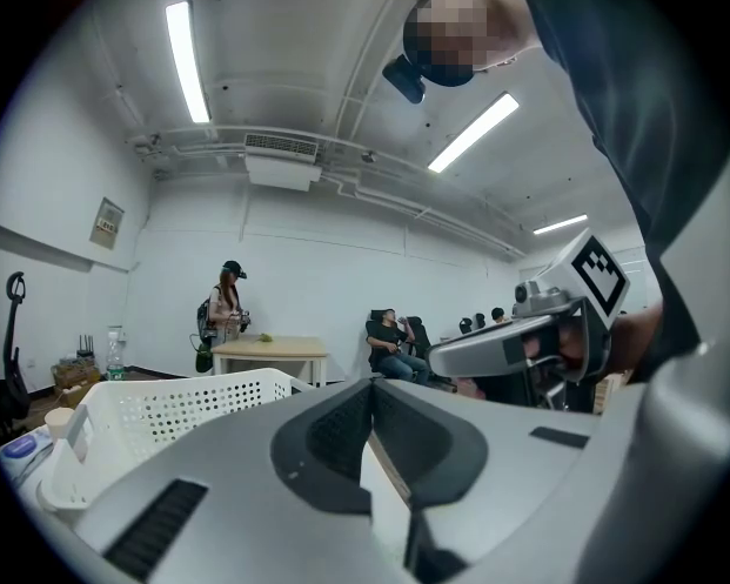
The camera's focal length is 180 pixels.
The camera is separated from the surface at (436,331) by 10 ft.
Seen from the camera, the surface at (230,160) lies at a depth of 7 ft.
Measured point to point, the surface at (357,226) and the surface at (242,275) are 6 ft apart.
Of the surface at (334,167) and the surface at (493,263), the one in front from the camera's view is the surface at (334,167).
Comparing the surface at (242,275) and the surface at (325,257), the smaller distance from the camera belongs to the surface at (242,275).
